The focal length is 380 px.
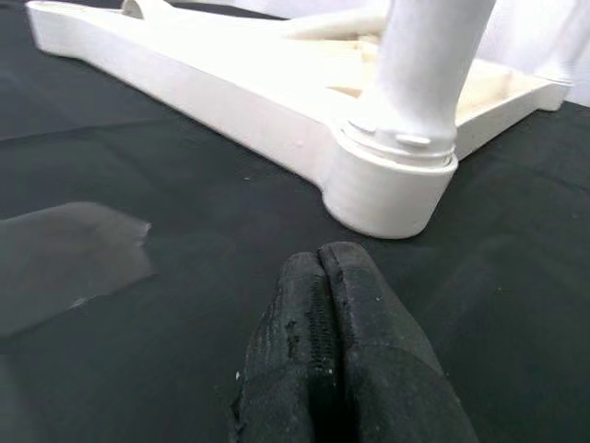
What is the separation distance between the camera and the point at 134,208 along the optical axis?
18.1 cm

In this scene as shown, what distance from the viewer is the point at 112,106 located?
267 mm

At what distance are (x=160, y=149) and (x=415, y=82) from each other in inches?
6.06

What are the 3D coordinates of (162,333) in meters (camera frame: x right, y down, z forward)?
(-0.042, 0.033, 0.114)

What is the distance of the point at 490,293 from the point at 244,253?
0.114 meters

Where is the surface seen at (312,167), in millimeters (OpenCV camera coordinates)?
(7, -33, 219)

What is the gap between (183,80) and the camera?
254 millimetres

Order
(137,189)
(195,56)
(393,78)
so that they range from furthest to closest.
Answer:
1. (195,56)
2. (137,189)
3. (393,78)

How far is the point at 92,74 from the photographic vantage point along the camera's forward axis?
31.4 centimetres

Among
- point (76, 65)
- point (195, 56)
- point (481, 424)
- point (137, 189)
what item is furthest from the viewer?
point (76, 65)

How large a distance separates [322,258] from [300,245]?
0.098 meters

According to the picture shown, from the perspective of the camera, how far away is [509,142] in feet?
1.187

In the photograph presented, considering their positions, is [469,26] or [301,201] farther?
[301,201]

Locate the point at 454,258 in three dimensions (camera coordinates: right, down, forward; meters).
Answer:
(0.078, 0.018, 0.190)

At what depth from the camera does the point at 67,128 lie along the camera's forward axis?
229 mm

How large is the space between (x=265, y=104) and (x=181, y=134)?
6.9 cm

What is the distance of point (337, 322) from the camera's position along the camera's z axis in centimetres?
6.2

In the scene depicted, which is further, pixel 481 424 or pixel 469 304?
pixel 469 304

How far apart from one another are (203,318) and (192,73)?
0.577 ft

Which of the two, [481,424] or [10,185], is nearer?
[481,424]

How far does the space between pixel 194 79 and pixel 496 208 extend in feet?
0.705

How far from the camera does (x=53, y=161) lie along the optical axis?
19.7 cm

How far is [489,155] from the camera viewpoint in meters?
0.324
